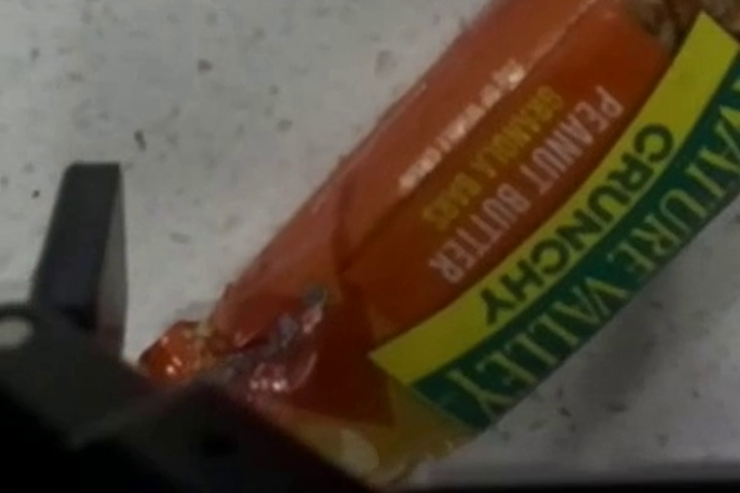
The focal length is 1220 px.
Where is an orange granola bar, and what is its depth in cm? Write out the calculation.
Position in the image: (480, 166)
Opposite edges: (436, 59), (656, 271)
Span in the image = sqrt((656 - 436)^2 + (271 - 59)^2) = 306 px
Physical span ≈ 4.4 cm
Distance from the camera = focal length * physical span / span in the image = 1220 * 4.4 / 306 = 17.5 cm
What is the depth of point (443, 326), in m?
0.18
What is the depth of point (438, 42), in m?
0.19
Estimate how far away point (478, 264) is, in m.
0.17
